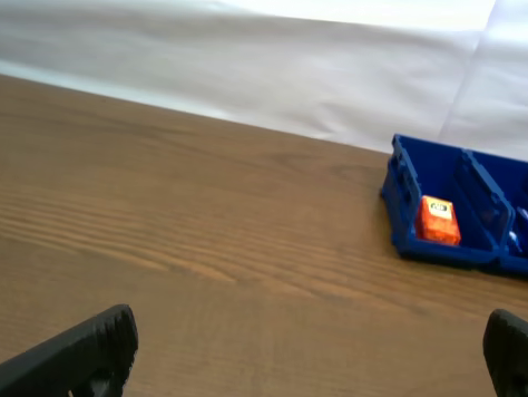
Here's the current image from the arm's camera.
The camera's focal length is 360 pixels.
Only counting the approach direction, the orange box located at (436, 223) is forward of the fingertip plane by 10 inches.
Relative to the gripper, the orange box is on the right.
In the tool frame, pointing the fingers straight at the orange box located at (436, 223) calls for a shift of 5 inches to the right and 5 inches down.
